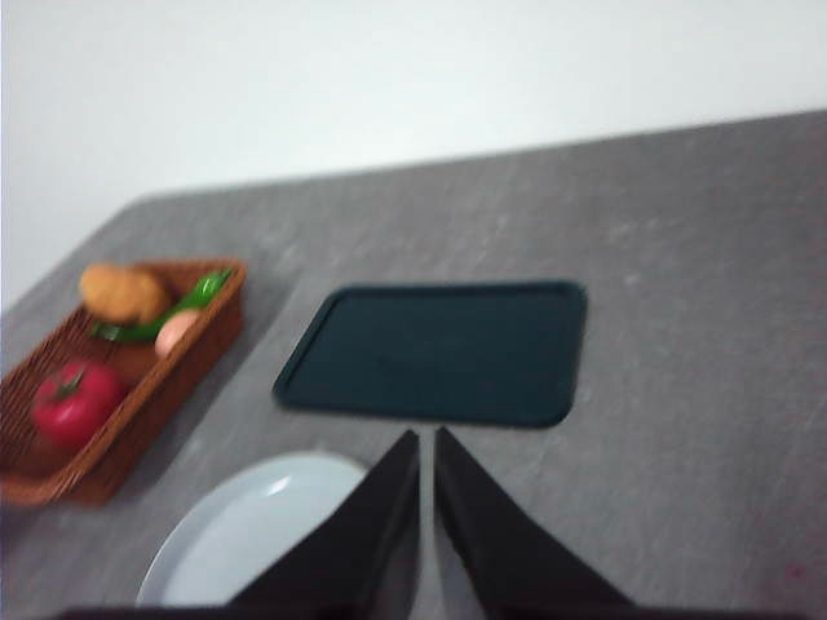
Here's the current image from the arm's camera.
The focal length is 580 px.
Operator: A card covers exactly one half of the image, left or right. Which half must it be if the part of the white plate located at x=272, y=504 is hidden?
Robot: left
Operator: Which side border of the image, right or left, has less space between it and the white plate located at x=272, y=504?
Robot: left
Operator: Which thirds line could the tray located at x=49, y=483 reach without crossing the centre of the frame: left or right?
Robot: left
